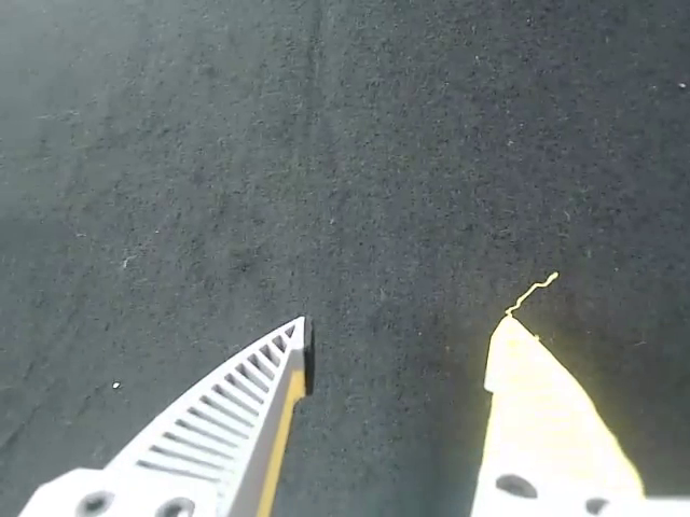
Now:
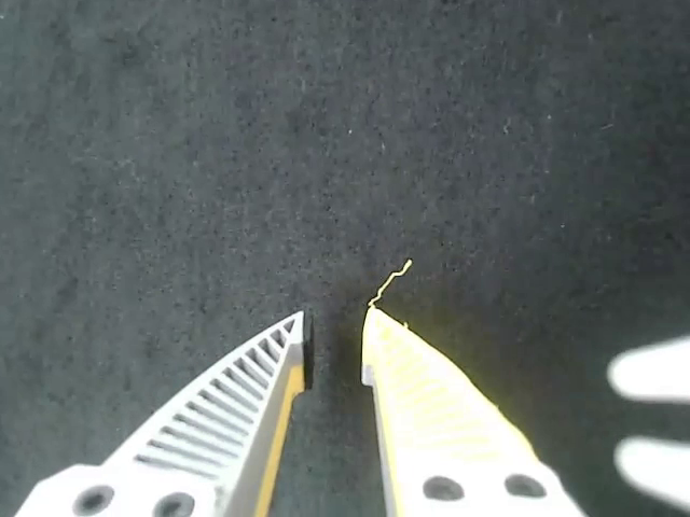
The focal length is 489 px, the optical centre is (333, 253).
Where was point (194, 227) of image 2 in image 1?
hidden
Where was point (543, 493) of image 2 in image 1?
on the gripper
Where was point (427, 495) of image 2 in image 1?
on the gripper
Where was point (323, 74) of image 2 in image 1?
[398, 287]
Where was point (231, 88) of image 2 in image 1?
[324, 294]
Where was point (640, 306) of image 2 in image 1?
out of view
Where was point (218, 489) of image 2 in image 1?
on the gripper
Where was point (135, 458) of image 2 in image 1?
on the gripper
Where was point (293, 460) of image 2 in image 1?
out of view
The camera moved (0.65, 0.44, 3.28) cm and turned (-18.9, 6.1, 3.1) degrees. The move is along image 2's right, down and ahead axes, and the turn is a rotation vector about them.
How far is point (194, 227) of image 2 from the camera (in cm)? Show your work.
Match in image 1: hidden, so can't triangulate
Depth ≈ 14.5 cm
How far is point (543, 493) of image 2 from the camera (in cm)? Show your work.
Match in image 1: it moves with the camera, so can't triangulate
Depth ≈ 7.3 cm
